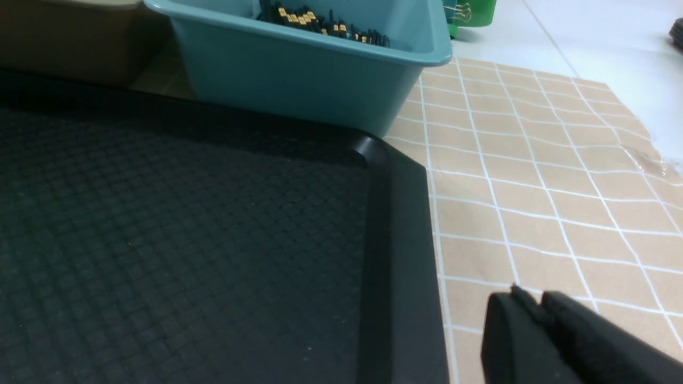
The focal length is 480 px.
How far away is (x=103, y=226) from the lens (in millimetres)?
283

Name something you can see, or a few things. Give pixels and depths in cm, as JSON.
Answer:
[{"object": "blue box", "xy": [299, 69], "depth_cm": 33.6}, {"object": "brown table", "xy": [533, 186], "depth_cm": 37.6}]

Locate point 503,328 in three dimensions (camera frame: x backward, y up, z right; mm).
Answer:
(-94, -25, 29)

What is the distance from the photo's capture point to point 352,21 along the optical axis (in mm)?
552

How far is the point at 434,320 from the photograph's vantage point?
0.241 m

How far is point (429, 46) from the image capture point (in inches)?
12.88

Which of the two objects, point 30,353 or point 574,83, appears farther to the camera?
point 574,83

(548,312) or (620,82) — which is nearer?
(548,312)

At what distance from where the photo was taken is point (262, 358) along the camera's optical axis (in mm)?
232

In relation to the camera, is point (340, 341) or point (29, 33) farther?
point (29, 33)

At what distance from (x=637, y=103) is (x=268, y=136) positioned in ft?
1.295

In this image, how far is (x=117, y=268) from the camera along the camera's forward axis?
0.261 meters

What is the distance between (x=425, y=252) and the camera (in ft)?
0.910

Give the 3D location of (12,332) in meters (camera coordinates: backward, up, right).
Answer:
(-0.224, -0.061, -0.157)

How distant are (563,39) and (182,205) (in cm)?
56.4

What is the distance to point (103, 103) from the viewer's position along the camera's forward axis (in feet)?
1.204

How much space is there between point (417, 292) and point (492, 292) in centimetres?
6.2
